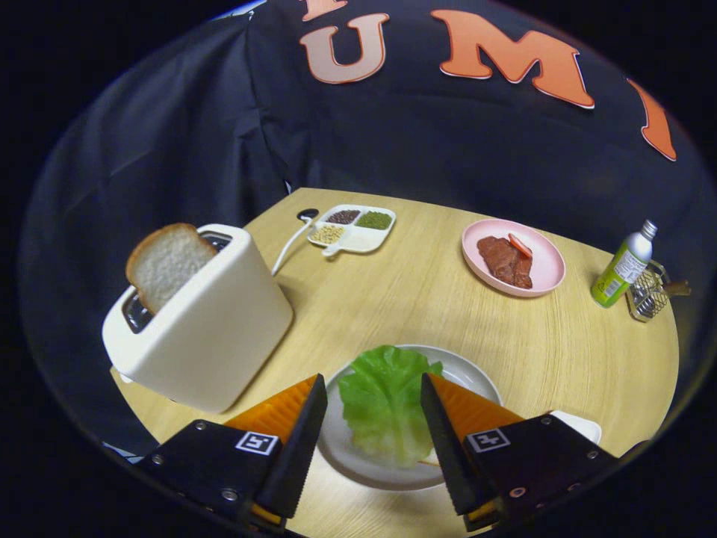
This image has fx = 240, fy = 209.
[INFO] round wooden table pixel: column 411, row 300
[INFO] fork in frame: N
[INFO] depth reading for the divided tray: 48.4 cm
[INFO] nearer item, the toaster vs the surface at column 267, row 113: the toaster
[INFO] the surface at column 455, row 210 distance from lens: 53.9 cm
